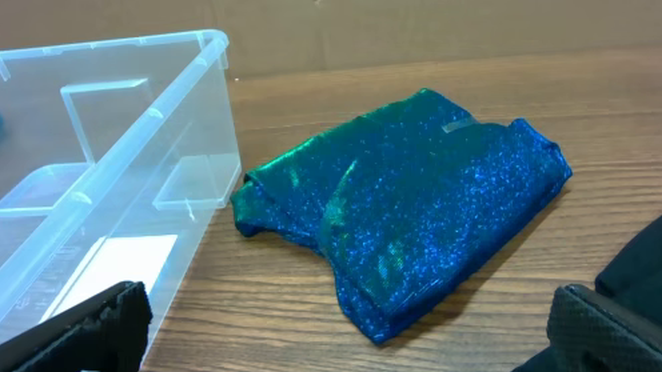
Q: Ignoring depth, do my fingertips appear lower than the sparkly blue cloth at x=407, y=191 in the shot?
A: yes
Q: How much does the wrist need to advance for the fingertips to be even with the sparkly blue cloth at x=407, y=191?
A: 8.0 inches
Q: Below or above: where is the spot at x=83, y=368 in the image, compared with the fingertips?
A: below
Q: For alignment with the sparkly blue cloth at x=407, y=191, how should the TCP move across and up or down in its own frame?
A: right 1.7 inches; down 3.5 inches
